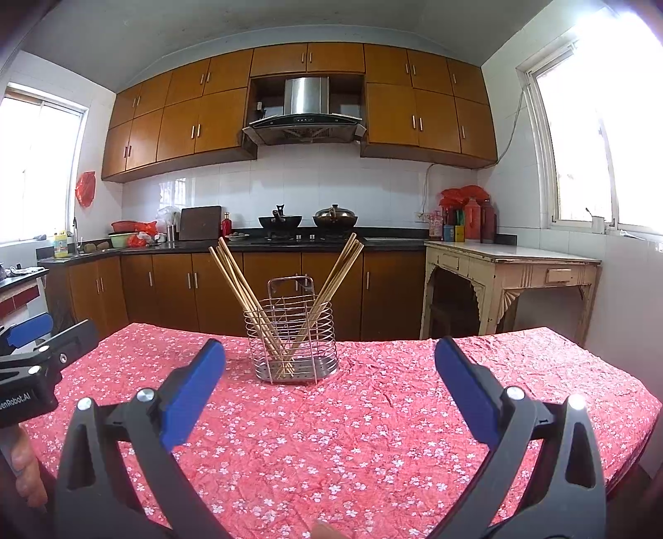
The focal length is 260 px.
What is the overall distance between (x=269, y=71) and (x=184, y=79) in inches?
31.71

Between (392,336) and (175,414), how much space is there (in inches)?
66.91

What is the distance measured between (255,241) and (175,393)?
1716mm

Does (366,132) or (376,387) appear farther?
(366,132)

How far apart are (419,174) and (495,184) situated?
0.681 meters

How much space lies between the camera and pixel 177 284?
1.564 meters

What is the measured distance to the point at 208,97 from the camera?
1.518m

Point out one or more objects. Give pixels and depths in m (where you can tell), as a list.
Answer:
- wire utensil holder (291, 338)
- pale wooden side table (509, 269): 0.745 m
- red floral tablecloth (352, 427): 0.292 m

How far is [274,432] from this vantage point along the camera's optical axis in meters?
0.276

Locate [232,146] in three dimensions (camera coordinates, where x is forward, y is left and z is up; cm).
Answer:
(160.4, 72.0, 90.6)

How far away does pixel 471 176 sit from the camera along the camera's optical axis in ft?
6.578

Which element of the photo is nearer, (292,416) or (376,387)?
(292,416)

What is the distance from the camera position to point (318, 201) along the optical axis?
204.0cm

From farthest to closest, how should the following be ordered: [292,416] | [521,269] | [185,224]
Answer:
[185,224] → [521,269] → [292,416]

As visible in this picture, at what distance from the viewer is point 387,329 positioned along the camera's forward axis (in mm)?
1637

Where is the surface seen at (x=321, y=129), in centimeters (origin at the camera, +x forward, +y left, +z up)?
(165.0, 6.7, 102.1)

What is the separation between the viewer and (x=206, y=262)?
5.050 feet

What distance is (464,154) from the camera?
5.329ft
